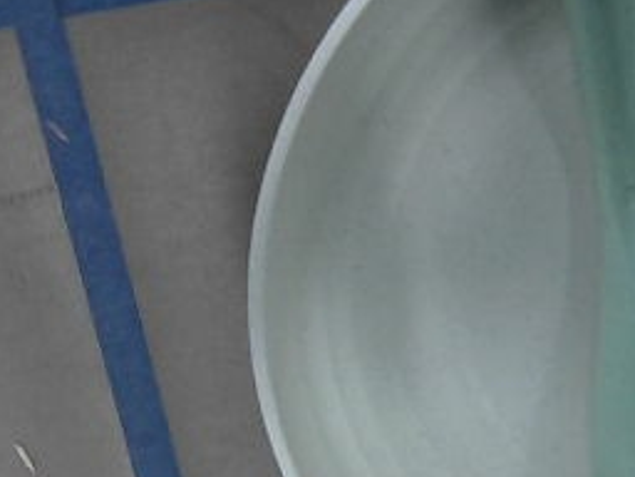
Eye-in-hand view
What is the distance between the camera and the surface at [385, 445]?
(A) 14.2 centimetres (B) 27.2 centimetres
B
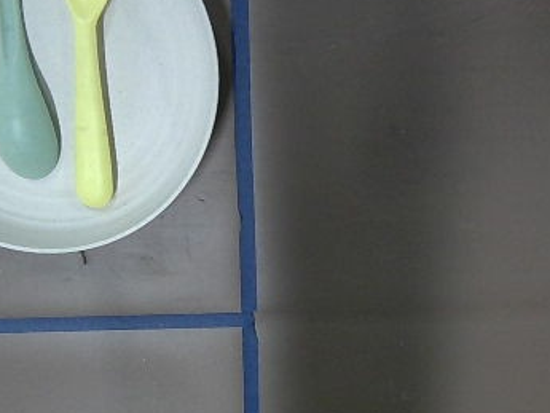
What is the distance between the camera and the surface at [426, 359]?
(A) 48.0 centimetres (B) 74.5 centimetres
A
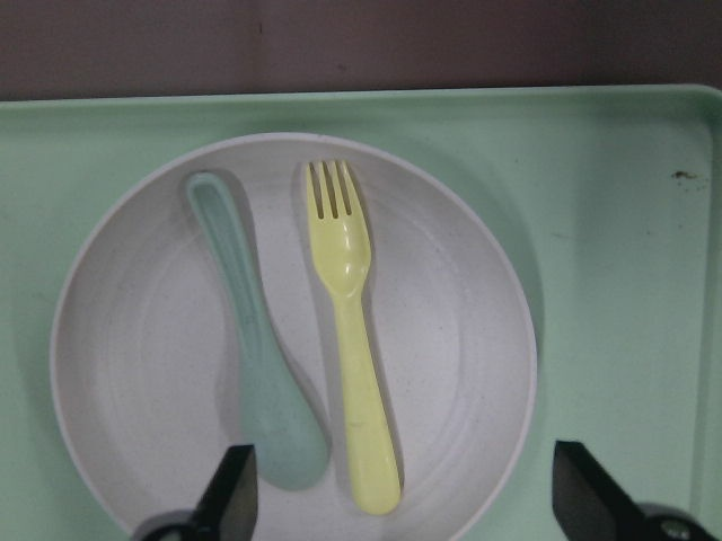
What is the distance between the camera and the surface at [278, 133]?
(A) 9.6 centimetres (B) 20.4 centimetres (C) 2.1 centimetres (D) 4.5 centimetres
B
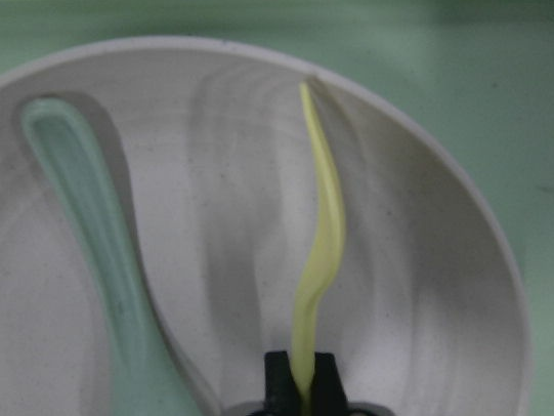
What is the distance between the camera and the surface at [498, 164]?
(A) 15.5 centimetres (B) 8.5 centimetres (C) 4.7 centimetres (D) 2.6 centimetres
A
